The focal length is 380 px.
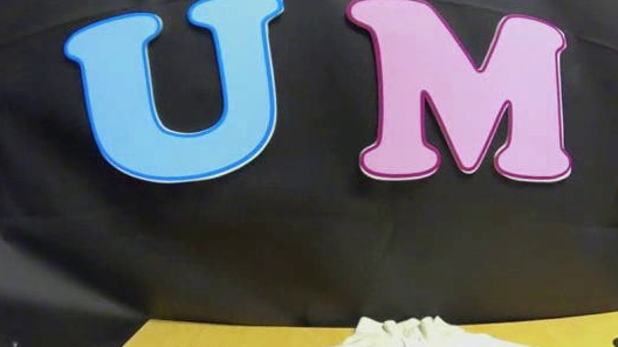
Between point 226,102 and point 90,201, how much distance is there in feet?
1.01

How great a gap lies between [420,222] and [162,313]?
0.52 meters

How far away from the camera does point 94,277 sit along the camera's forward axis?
0.60m

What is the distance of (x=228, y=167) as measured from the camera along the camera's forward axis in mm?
517

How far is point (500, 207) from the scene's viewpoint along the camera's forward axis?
0.52 metres

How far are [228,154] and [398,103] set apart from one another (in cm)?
24.2

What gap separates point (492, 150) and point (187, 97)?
0.43m

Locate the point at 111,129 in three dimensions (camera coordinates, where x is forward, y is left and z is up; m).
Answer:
(0.510, 0.290, 0.090)

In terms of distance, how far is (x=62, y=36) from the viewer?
477 millimetres

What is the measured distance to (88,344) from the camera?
2.002 feet

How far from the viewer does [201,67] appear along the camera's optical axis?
48.9cm

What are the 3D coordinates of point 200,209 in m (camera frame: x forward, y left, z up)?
(0.548, 0.163, -0.060)

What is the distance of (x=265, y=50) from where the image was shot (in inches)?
18.80

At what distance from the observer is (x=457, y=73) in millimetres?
465

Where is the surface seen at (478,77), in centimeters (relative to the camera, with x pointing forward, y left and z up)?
(46.5, -23.1, 15.9)

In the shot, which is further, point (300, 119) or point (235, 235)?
point (235, 235)

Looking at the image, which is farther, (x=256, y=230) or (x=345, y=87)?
(x=256, y=230)

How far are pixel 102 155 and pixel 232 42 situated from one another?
281 mm

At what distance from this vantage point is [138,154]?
1.694 feet

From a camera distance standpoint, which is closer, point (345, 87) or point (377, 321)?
point (345, 87)

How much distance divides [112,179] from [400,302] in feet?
1.75
